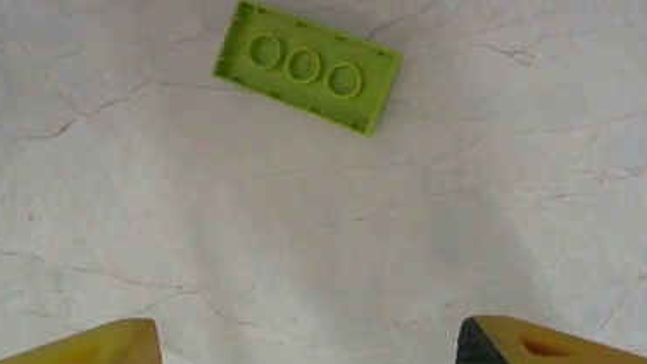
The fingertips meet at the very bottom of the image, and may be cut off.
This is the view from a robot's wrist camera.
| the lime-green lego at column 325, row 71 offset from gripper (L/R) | 0.7 centimeters to the right |
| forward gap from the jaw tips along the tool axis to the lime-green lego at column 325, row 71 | 16.0 centimeters |
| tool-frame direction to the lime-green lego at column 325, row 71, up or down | down |
